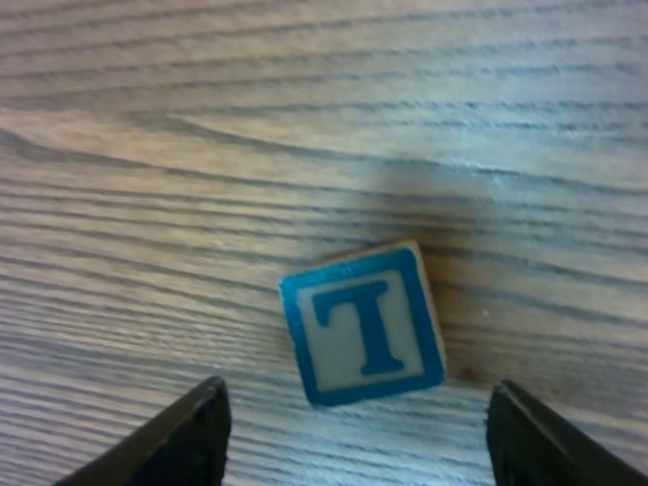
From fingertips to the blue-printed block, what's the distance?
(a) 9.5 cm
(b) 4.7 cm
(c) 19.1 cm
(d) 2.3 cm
d
